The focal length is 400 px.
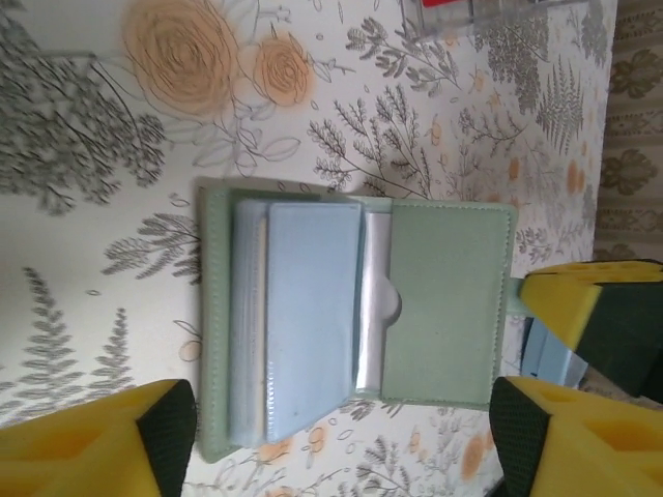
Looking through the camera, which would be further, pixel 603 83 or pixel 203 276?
pixel 603 83

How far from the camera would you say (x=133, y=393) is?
0.08 meters

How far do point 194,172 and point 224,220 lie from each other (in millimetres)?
20

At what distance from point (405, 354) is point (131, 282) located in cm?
12.8

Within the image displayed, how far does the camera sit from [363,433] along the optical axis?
228 mm

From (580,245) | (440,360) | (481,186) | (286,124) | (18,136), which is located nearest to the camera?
(18,136)

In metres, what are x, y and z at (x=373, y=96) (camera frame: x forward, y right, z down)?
(0.205, 0.020, -0.078)

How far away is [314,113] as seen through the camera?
0.18 meters

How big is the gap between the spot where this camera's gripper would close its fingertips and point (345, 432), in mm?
138

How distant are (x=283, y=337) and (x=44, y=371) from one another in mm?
79

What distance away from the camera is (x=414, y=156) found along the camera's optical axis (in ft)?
0.78

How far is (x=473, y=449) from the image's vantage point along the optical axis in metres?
0.34

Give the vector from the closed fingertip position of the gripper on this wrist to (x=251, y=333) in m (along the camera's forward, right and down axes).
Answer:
(0.059, -0.034, -0.002)

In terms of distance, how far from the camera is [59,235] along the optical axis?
0.377 ft

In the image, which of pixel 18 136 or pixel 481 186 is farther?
pixel 481 186

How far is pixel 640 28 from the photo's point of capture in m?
0.58

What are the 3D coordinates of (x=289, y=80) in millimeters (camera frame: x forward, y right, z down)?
(167, -19, -70)

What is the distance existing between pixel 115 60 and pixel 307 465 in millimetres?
188

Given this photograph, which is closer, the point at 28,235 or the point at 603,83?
the point at 28,235

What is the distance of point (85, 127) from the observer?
0.383 feet

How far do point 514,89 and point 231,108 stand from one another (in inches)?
10.60

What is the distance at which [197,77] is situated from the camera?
13.9 centimetres

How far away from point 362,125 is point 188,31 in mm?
92

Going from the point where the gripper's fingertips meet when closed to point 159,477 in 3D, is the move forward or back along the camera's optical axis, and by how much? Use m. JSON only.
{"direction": "back", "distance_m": 0.017}

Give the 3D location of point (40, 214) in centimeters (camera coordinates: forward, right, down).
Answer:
(11.1, -8.2, -1.0)

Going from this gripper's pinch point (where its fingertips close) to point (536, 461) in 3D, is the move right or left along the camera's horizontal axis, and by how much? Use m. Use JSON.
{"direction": "right", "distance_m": 0.035}

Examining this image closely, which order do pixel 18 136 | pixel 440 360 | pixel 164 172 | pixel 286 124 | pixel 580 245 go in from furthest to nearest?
pixel 580 245 > pixel 440 360 > pixel 286 124 > pixel 164 172 > pixel 18 136
